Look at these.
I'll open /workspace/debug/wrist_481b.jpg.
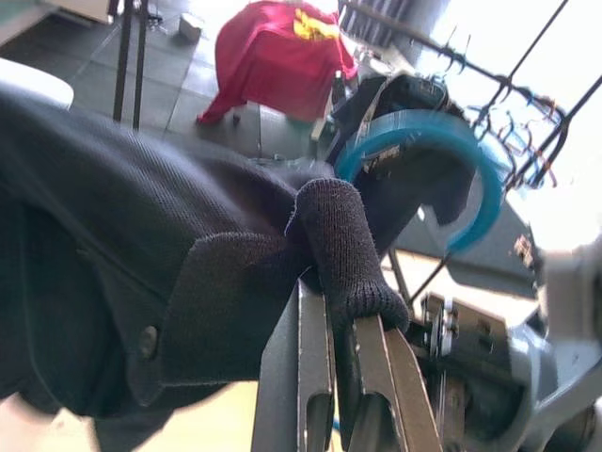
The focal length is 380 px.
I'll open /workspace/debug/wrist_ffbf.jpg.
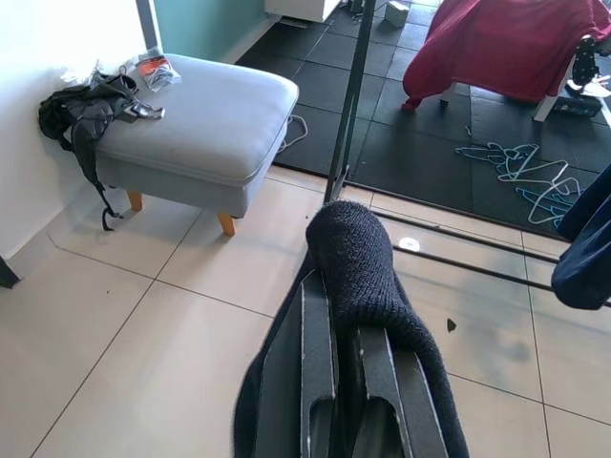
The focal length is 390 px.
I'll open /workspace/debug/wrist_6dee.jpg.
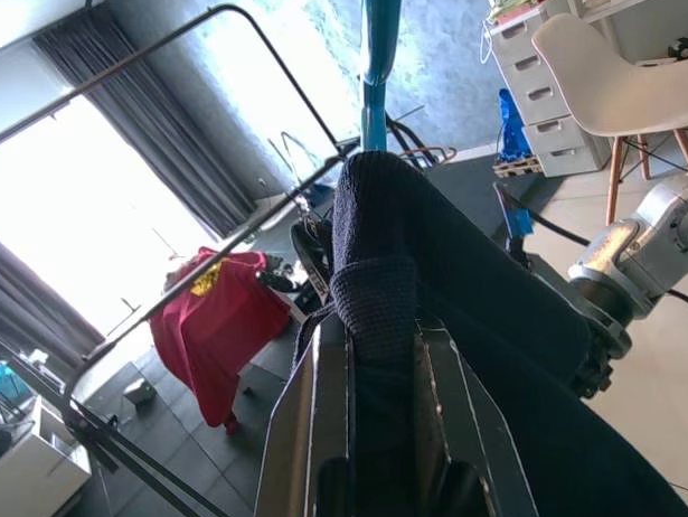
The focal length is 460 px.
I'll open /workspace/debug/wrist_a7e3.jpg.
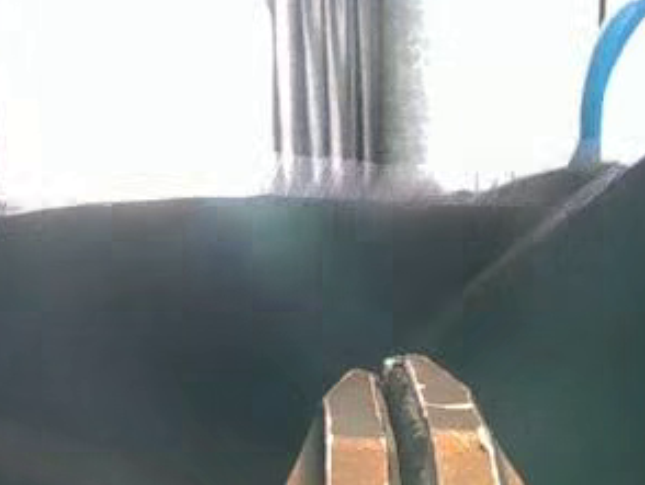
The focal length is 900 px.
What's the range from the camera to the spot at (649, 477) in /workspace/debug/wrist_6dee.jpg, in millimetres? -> 117
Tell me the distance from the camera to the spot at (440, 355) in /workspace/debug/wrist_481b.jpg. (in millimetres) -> 148
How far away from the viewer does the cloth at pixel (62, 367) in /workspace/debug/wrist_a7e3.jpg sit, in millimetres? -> 114
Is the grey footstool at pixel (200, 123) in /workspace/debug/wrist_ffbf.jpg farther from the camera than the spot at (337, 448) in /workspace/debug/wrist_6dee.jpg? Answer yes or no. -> Yes
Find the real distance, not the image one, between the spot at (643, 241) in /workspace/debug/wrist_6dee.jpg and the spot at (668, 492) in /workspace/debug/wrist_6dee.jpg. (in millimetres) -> 279
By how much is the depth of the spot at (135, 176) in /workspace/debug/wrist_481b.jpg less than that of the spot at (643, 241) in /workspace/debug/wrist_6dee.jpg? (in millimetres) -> 219
